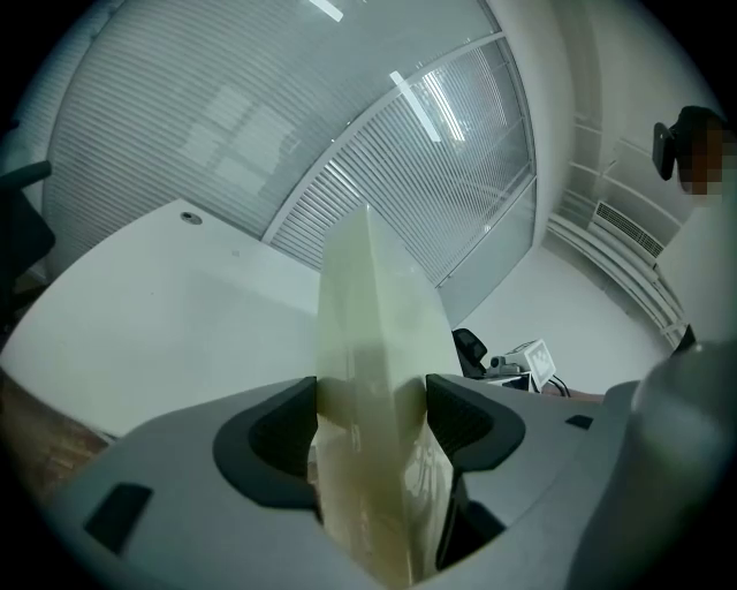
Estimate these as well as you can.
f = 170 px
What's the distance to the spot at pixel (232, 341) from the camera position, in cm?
Depth: 24.4 centimeters.
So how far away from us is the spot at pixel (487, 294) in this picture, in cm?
181.4 centimeters or so.
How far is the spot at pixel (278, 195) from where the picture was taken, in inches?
The depth is 19.8 inches.
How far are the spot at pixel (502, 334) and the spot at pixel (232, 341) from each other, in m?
About 2.255 meters apart.
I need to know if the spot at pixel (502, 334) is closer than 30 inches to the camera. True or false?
false
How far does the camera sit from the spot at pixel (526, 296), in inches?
Depth: 62.9 inches.
